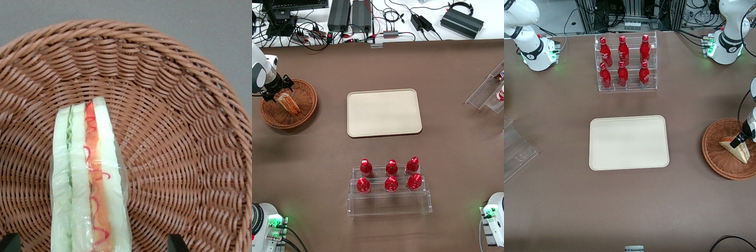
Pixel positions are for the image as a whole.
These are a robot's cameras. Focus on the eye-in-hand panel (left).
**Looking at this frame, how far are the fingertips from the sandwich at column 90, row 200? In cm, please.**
roughly 2.7cm

